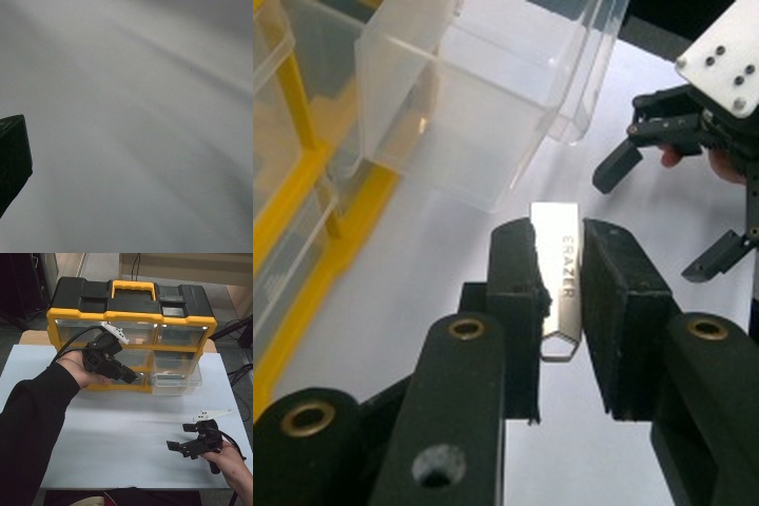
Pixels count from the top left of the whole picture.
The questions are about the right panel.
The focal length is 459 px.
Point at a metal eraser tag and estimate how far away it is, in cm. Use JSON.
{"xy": [555, 277], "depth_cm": 10.5}
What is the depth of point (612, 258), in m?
0.089
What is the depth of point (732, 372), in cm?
6.4
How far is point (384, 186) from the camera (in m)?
0.319
